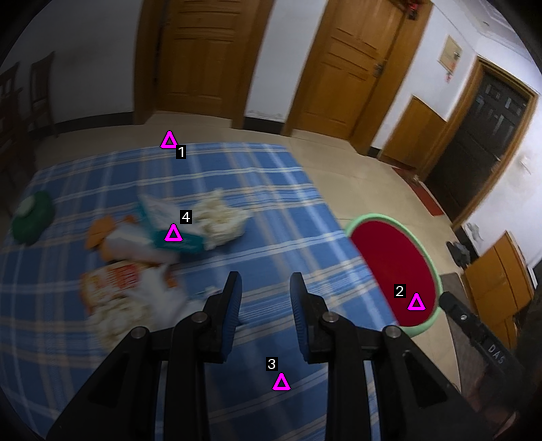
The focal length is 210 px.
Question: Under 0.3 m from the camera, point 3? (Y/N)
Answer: Y

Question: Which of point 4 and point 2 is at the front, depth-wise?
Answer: point 4

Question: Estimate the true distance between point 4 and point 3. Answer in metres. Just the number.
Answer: 0.163

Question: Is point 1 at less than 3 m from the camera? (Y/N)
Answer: Y

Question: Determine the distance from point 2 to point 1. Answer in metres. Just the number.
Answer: 1.664

